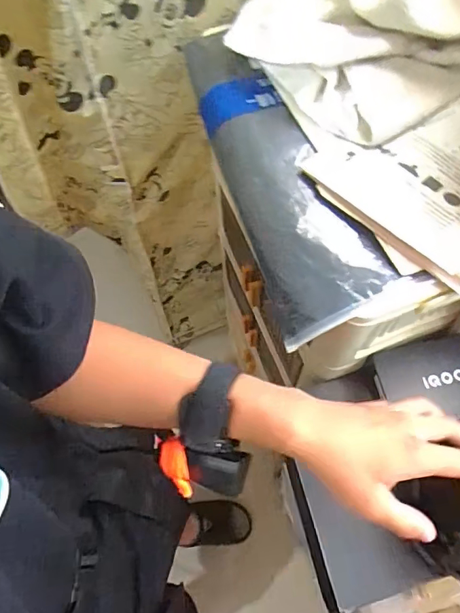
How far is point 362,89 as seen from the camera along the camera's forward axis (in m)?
0.478

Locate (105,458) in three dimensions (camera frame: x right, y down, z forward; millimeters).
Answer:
(-118, 146, 472)

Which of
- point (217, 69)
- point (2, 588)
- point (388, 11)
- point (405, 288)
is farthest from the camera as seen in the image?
point (217, 69)

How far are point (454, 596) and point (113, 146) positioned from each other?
0.745 m

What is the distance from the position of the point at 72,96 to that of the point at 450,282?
0.474 m

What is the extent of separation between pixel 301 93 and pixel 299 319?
253 millimetres

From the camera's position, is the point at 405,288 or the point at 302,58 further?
the point at 302,58

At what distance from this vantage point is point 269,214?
1.449ft

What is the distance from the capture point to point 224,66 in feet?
1.682

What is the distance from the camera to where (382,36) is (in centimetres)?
47.6

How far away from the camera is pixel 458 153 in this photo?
1.541 feet

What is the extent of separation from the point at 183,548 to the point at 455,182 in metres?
1.136

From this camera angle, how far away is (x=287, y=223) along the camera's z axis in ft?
1.426

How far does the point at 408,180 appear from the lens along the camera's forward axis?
446mm

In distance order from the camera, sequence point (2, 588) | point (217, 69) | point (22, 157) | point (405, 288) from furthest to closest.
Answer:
point (22, 157), point (217, 69), point (405, 288), point (2, 588)

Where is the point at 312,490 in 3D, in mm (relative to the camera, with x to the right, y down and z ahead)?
(86, 186, 479)

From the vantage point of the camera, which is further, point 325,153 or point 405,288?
point 325,153

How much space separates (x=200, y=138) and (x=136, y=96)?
128 mm

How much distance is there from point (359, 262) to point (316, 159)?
12.2 centimetres

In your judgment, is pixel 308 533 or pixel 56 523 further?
pixel 308 533

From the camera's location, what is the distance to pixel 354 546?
1.515ft

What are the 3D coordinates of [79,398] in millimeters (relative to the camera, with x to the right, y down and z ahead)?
(-106, 65, 348)

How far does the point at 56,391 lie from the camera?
345 mm
